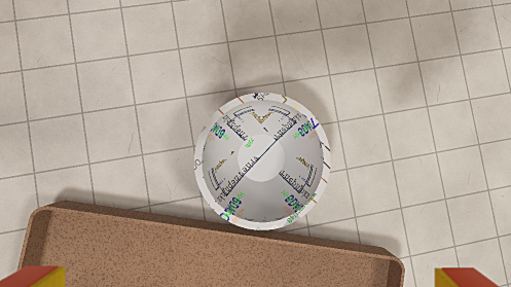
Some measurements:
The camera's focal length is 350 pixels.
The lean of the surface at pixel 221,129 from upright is 23 deg.
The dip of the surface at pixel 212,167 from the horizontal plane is 65 deg.
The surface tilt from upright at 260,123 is 36 deg.
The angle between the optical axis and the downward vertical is 1 deg.
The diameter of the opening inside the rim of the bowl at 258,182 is 7.6 cm.
